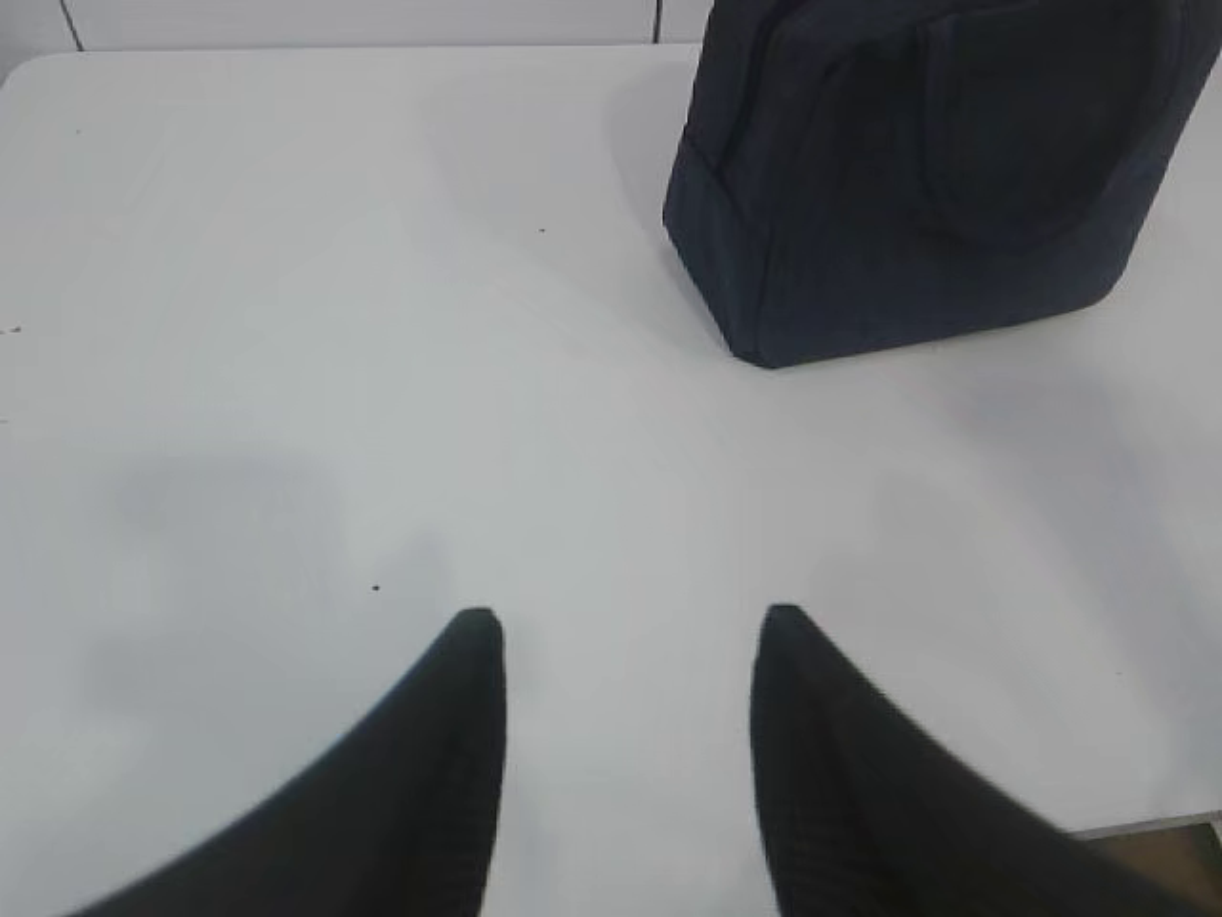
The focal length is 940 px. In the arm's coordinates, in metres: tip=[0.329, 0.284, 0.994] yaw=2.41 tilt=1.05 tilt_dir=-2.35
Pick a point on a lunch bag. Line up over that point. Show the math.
Lunch bag: pixel (927, 170)
Going straight down, the gripper lands: below the image
Error right in the image ≈ 0.126 m
Error up in the image ≈ 0.255 m
Image right, in the arm's axes = (cos(yaw), sin(yaw)) = (cos(2.41), sin(2.41)) = (-0.744, 0.668)
Image up, in the arm's axes = (-sin(yaw), cos(yaw)) = (-0.668, -0.744)
Move = error right × image right + error up × image up = 0.126 × (-0.744, 0.668) + 0.255 × (-0.668, -0.744) = (-0.264, -0.106) m
Goal = tip + move = (0.329, 0.284) + (-0.264, -0.106) = (0.065, 0.178) m
Distance to move = √((-0.264)² + (-0.106)²) = 0.284 m
Lined up to begin with (within 0.02 m)? 0.284 ≥ 0.02, so no
